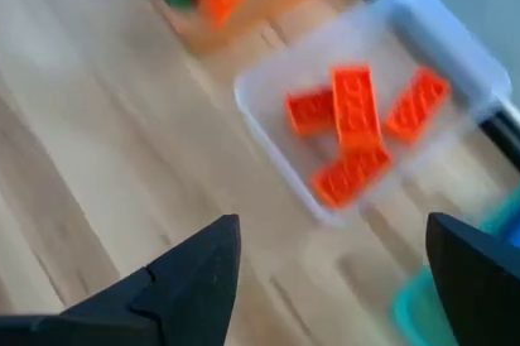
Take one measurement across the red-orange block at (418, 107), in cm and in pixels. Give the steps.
Physical size ≈ 3.3 cm
Endpoints: (401, 95), (433, 117)
Apparent size = sqrt((433 - 401)^2 + (117 - 95)^2) = 39 px
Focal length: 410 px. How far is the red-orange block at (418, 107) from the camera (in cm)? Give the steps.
Depth = focal length * physical size / apparent size = 410 * 3.3 / 39 = 34.7 cm
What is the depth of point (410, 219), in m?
0.341
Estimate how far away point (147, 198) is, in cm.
32.7
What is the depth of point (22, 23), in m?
0.368
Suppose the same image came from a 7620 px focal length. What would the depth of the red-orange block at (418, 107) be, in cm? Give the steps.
Depth = focal length * physical size / apparent size = 7620 * 3.3 / 39 = 644.8 cm
